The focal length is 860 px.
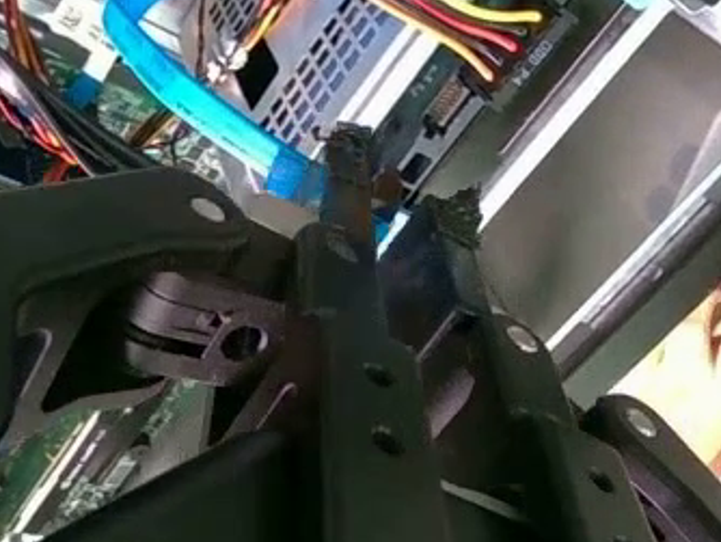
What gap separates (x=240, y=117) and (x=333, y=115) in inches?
2.10

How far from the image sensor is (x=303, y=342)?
0.098 metres

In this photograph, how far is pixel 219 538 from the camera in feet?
0.236

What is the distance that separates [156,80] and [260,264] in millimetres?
61

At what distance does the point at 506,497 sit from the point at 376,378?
0.073 ft

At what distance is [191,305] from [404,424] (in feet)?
0.111

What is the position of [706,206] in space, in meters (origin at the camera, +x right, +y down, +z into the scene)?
(0.086, -0.016, 0.217)

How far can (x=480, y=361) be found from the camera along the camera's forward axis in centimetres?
12.1

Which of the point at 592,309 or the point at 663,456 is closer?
the point at 663,456

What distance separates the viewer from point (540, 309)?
0.263 m

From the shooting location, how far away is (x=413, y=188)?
0.667ft

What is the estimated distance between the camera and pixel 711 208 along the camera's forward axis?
0.713ft

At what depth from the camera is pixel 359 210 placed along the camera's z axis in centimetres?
13.7

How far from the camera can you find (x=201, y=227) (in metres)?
0.104

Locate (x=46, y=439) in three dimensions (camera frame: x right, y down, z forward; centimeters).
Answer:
(-12.4, 6.6, 33.1)

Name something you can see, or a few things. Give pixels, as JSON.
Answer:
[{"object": "blue flat wire", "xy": [169, 80]}]

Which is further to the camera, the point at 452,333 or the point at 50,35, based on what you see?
the point at 50,35

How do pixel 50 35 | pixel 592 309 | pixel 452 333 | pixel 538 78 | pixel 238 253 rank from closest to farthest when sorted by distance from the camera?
pixel 238 253 < pixel 452 333 < pixel 538 78 < pixel 592 309 < pixel 50 35
